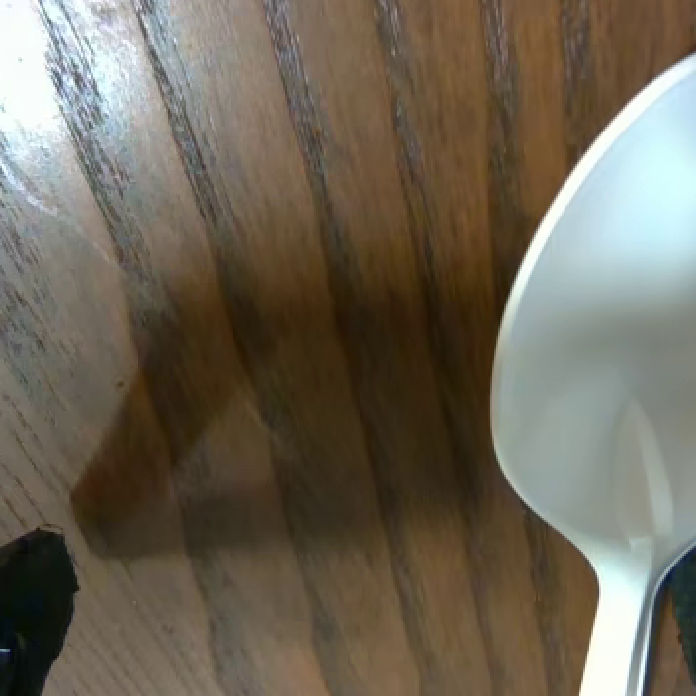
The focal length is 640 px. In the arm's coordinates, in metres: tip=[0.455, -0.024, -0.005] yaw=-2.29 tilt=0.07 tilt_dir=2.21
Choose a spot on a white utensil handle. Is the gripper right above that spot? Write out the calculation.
White utensil handle: at (625, 588)
Where the gripper would land: (358, 547)
Error right in the picture ≈ 0.038 m
Error up in the picture ≈ 0.002 m
Picture right, in the arm's axes = (cos(yaw), sin(yaw)) = (cos(-2.29), sin(-2.29)) = (-0.659, -0.752)
Picture up, in the arm's axes = (-sin(yaw), cos(yaw)) = (0.752, -0.659)
Move = error right × picture right + error up × picture up = 0.038 × (-0.659, -0.752) + 0.002 × (0.752, -0.659) = (-0.024, -0.030) m
Goal = tip + move = (0.455, -0.024) + (-0.024, -0.030) = (0.431, -0.054) m
Distance to move = √((-0.024)² + (-0.030)²) = 0.038 m
Lined up (within 0.02 m)? 0.038 ≥ 0.02, so no
